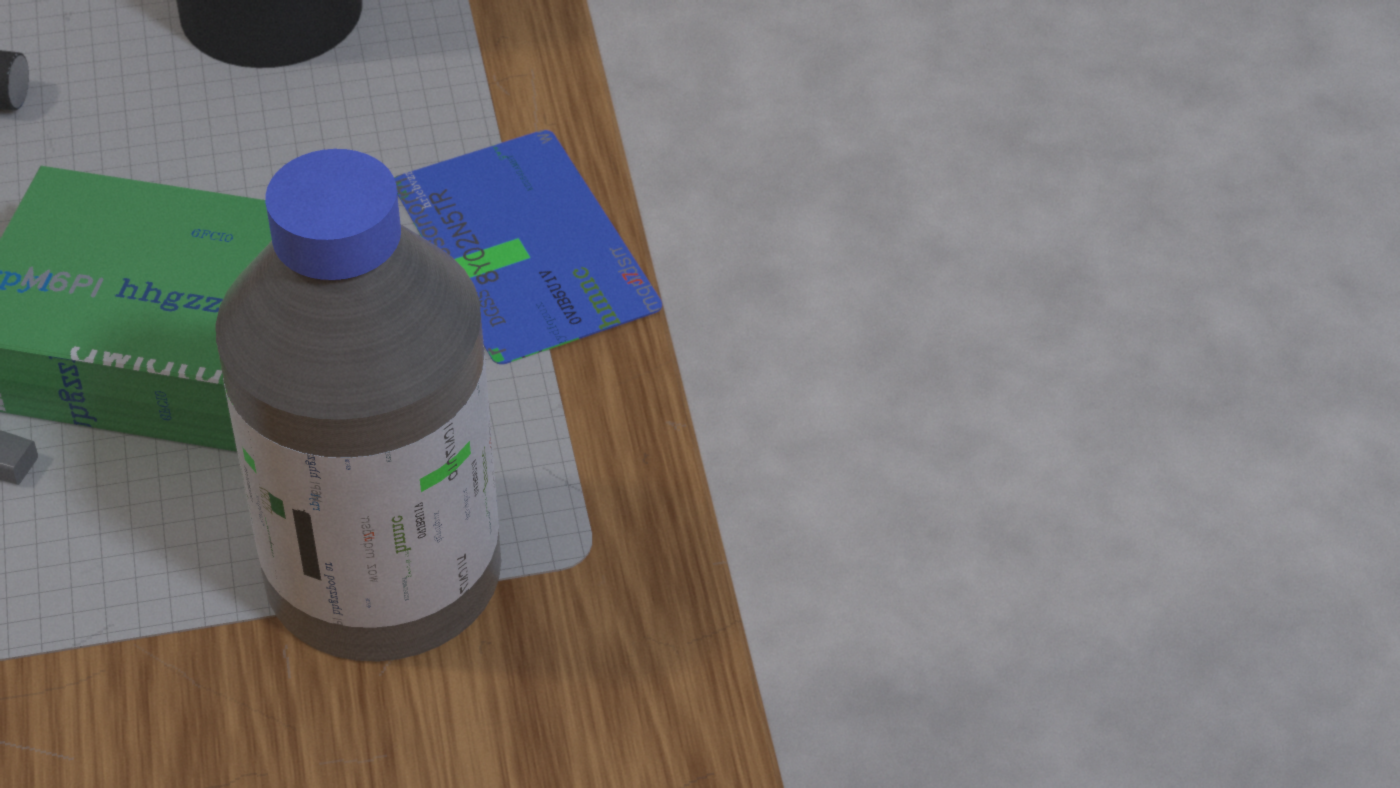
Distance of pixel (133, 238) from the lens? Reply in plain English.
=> From the viewpoint of this photo, pixel (133, 238) is 73.4 centimeters away.
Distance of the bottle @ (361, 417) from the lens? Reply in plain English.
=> From the viewpoint of this photo, the bottle @ (361, 417) is 60.1 centimeters away.
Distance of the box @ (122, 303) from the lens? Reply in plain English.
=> From the viewpoint of this photo, the box @ (122, 303) is 71.7 centimeters away.
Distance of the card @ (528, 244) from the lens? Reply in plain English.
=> From the viewpoint of this photo, the card @ (528, 244) is 77.4 centimeters away.
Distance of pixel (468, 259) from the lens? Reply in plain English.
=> From the viewpoint of this photo, pixel (468, 259) is 77.0 centimeters away.
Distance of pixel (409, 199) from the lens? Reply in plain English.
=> From the viewpoint of this photo, pixel (409, 199) is 78.6 centimeters away.
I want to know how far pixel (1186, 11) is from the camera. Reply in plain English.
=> In this image, the depth of pixel (1186, 11) is roughly 193.3 centimeters.
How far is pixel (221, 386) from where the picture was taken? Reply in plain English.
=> The picture puts pixel (221, 386) at a depth of 69.9 centimeters.
